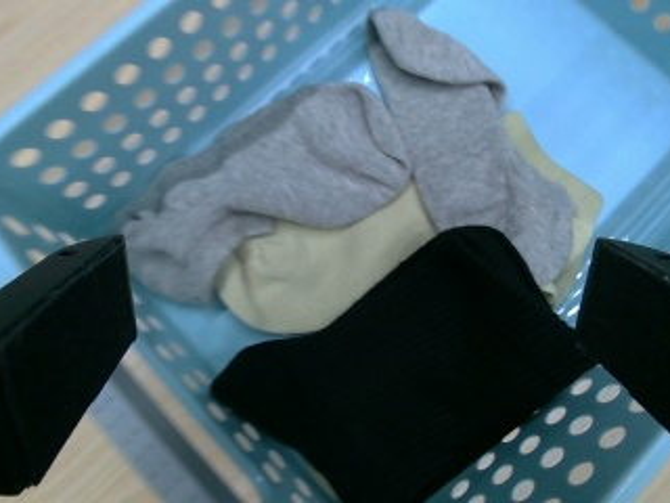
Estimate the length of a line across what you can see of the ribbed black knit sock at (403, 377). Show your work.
Real size ≈ 7.6 cm
Edge pixels: (353, 306), (465, 465)
Size in pixels = √((465 - 353)² + (465 - 306)²) = 194 px
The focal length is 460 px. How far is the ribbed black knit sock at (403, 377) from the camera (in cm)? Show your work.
Depth = focal length · real size / size in pixels = 460 · 7.6 / 194 = 18.0 cm
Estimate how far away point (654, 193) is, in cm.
22.6
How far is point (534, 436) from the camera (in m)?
0.172
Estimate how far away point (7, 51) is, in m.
0.239
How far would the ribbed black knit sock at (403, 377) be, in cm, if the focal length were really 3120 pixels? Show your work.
Depth = focal length · real size / size in pixels = 3120 · 7.6 / 194 = 122.2 cm
